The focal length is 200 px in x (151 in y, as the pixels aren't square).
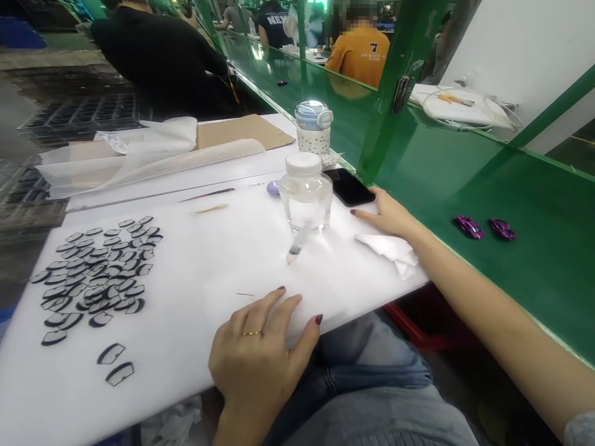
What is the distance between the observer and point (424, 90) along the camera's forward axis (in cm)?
84.7

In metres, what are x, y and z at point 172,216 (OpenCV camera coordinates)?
(-0.230, -0.016, 0.414)

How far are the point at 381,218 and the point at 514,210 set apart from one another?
36.34 inches

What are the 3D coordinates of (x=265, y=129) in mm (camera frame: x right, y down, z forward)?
(-98, -400, 658)

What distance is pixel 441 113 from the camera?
721mm

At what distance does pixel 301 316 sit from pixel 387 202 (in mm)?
270

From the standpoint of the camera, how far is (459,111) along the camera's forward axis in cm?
72.1

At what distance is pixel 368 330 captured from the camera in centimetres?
35.9

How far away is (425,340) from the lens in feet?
2.361

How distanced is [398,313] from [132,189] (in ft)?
3.261

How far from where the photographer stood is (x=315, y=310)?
242mm

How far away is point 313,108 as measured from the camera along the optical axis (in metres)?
0.388

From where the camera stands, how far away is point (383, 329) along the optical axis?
0.371 m

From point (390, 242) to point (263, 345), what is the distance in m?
0.246

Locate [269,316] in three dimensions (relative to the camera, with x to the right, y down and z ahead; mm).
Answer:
(-26, 123, 204)

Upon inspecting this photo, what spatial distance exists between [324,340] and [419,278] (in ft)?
0.848

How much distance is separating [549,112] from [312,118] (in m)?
0.732

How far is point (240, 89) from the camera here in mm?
1227
